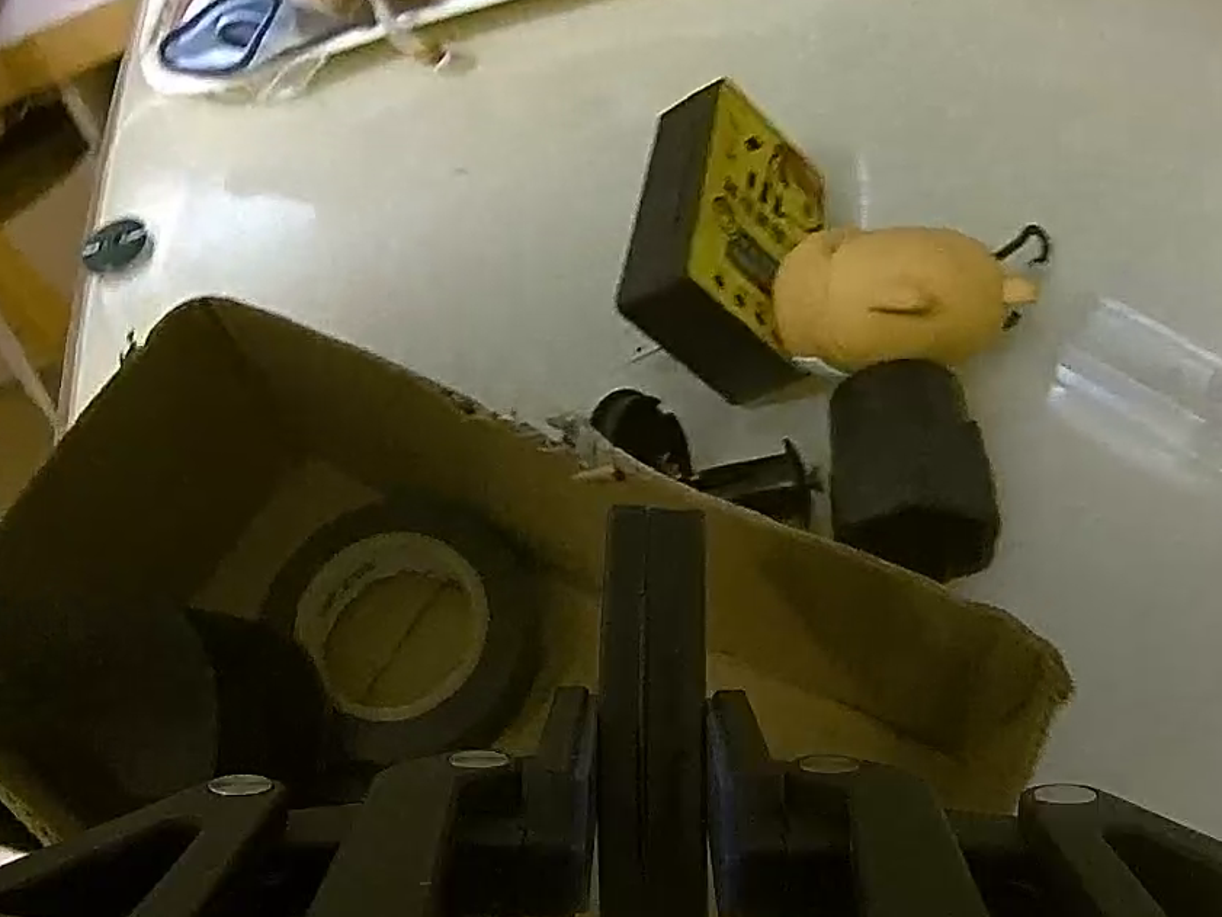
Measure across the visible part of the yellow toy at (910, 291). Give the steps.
Actual size ~ 3.4 cm
Opposite edges: (910, 228), (911, 357)
Size in pixels = sqrt((911 - 910)**2 + (357 - 228)**2) = 129 px
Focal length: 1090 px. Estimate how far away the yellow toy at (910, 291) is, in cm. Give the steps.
Depth = focal length * actual size / size in pixels = 1090 * 3.4 / 129 = 28.7 cm
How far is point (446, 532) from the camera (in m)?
0.283
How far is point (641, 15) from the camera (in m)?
0.447
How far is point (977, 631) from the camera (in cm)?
20.3
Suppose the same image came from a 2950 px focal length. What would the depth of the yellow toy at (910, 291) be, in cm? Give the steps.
Depth = focal length * actual size / size in pixels = 2950 * 3.4 / 129 = 77.8 cm
